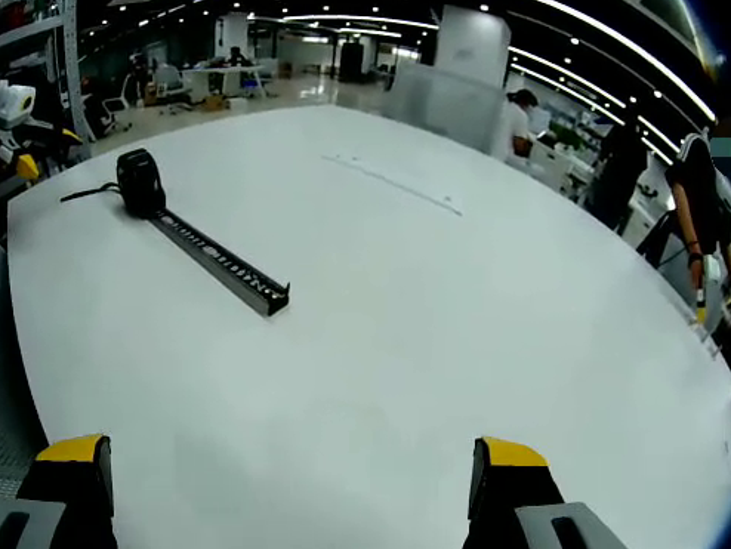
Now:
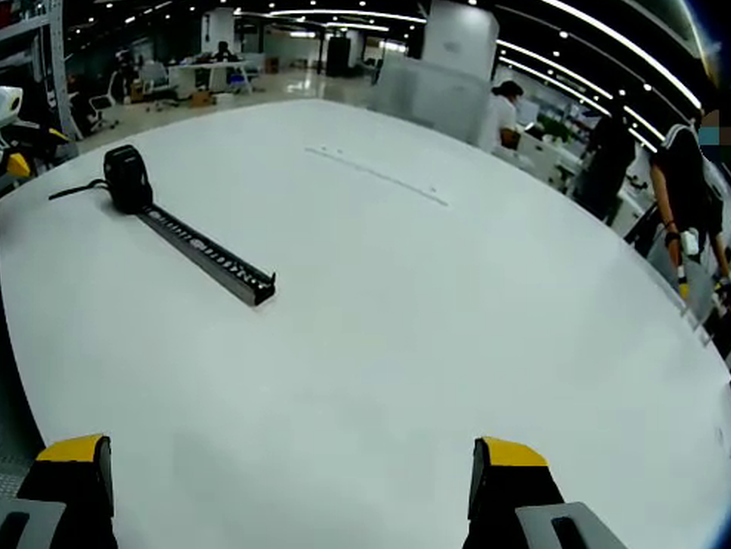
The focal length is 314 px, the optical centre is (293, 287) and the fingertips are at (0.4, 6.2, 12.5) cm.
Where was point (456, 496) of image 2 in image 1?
[457, 498]
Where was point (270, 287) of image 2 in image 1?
[284, 297]
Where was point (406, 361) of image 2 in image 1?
[415, 371]
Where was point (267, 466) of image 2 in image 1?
[273, 474]
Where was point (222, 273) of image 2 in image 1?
[235, 281]
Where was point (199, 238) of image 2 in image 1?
[212, 246]
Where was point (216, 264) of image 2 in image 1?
[229, 272]
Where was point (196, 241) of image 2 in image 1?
[209, 248]
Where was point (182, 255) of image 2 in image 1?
[195, 261]
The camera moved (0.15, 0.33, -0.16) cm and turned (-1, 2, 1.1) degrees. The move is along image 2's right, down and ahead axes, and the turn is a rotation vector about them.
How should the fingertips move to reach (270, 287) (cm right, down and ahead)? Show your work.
Match in image 1: (284, 297)
Lens distortion: small
With the camera's turn undone = (284, 297) rotated by (1, -2, -1.1) degrees = (273, 292)
Shift in y = 292 - 287 = 5 px, too small to triangulate
Estimated depth ~ 27.2 cm
Right of the camera = (x - centre x) * depth / focal length = (270 - 293) * 27.2 / 314 = -2.0 cm
Down from the camera = (y - centre y) * depth / focal length = (287 - 287) * 27.2 / 314 = 0.0 cm
Offset = (right, down, depth) - fingertips = (-2.0, 0.0, 27.2) - (0.4, 6.2, 12.5) = (-2.4, -6.2, 14.7) cm
Between the fingers? no
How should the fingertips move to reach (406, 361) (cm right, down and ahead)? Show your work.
Match in image 1: (415, 371)
Lens distortion: small
With the camera's turn undone = (415, 371) rotated by (1, -2, -1.1) degrees = (404, 362)
Shift in x = 404 - 406 = -2 px, too small to triangulate
Estimated depth ~ 24.0 cm
Right of the camera ~ 9.2 cm
Down from the camera ~ 6.1 cm
Offset = (right, down, depth) - fingertips = (9.2, 6.1, 24.0) - (0.4, 6.2, 12.5) = (8.8, -0.1, 11.5) cm
Between the fingers? no
